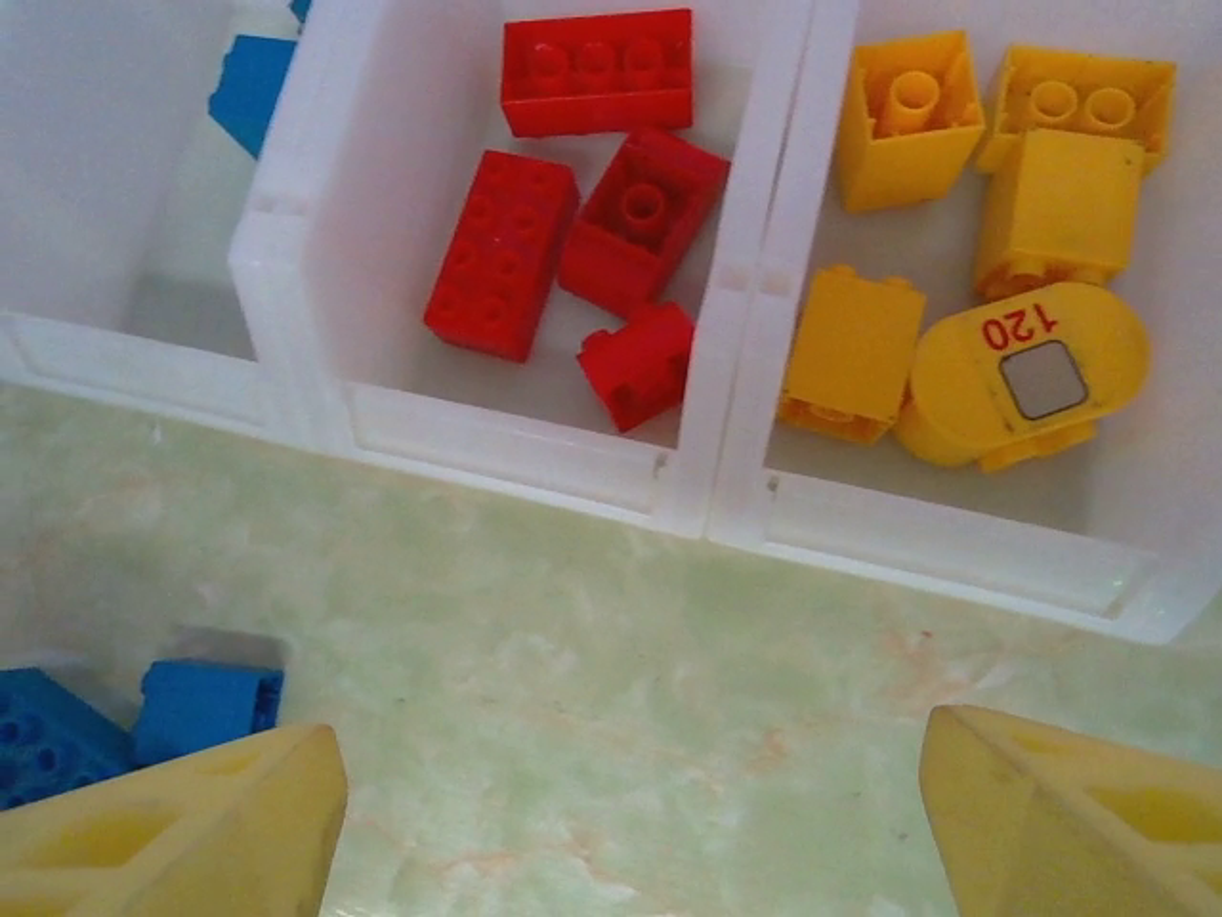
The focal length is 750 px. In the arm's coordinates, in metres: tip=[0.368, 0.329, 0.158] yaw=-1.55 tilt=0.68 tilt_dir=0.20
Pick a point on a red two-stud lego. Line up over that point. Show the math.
Red two-stud lego: at (646, 209)
Where the gripper would land: (696, 680)
Gap right in the image ≈ -0.008 m
Gap up in the image ≈ 0.148 m
Image right, in the arm's axes = (cos(yaw), sin(yaw)) = (cos(-1.55), sin(-1.55)) = (0.021, -1.000)
Image up, in the arm's axes = (-sin(yaw), cos(yaw)) = (1.000, 0.021)
Move = gap right × image right + gap up × image up = -0.008 × (0.021, -1.000) + 0.148 × (1.000, 0.021) = (0.148, 0.011) m
New position = tip + move = (0.368, 0.329) + (0.148, 0.011) = (0.516, 0.340) m
Distance to move = √(0.148² + 0.011²) = 0.148 m
Lined up before moving (within 0.02 m)? 0.148 ≥ 0.02, so no
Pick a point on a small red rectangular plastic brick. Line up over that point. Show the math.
Small red rectangular plastic brick: at (583, 75)
Where the gripper would land: (696, 680)
Gap right in the image ≈ -0.026 m
Gap up in the image ≈ 0.195 m
Image right, in the arm's axes = (cos(yaw), sin(yaw)) = (cos(-1.55), sin(-1.55)) = (0.021, -1.000)
Image up, in the arm's axes = (-sin(yaw), cos(yaw)) = (1.000, 0.021)
Move = gap right × image right + gap up × image up = -0.026 × (0.021, -1.000) + 0.195 × (1.000, 0.021) = (0.194, 0.030) m
New position = tip + move = (0.368, 0.329) + (0.194, 0.030) = (0.562, 0.359) m
Distance to move = √(0.194² + 0.030²) = 0.196 m
Lined up before moving (within 0.02 m)? 0.196 ≥ 0.02, so no
